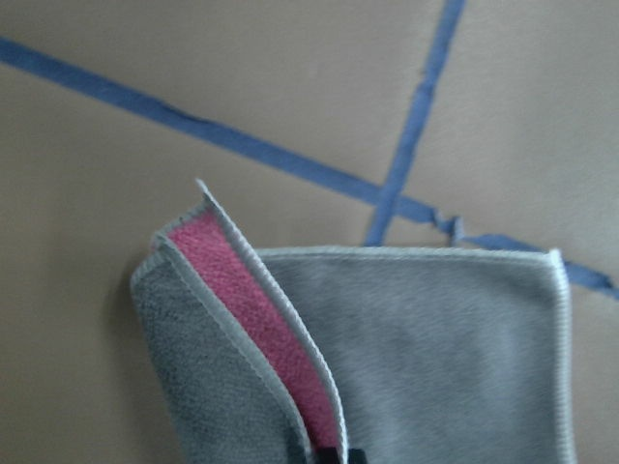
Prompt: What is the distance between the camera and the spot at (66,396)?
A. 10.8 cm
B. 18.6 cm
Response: B.

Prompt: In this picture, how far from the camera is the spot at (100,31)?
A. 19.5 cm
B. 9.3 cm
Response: A.

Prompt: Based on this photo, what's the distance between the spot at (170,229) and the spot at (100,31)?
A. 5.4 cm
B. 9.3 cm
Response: B.

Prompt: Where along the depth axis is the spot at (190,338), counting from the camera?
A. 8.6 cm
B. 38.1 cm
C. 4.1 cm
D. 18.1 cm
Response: D.

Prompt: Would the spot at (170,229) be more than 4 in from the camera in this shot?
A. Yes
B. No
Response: A.

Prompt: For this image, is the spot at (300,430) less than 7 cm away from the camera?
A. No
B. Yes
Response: A.

